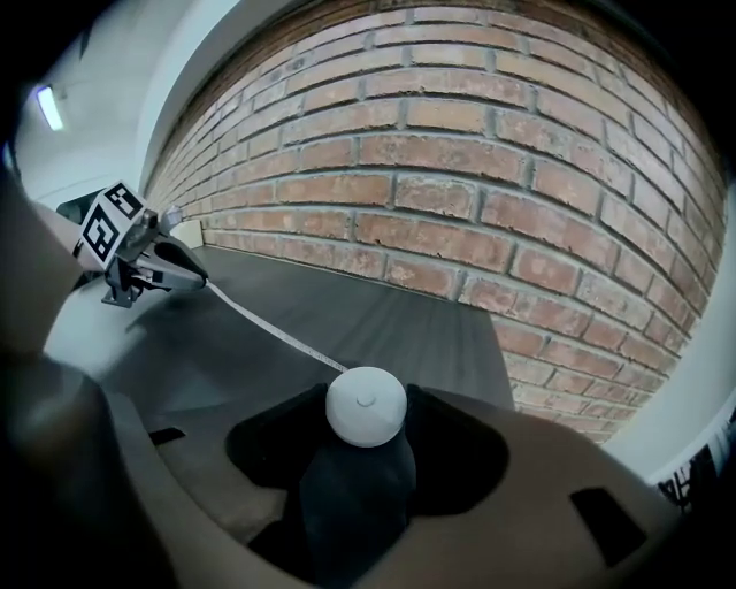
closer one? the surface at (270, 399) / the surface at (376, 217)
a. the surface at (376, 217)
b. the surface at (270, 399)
b
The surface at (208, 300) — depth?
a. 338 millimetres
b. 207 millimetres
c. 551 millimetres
b
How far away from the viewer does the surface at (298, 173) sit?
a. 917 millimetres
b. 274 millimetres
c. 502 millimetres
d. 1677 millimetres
b
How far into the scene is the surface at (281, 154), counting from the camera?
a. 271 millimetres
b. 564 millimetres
a
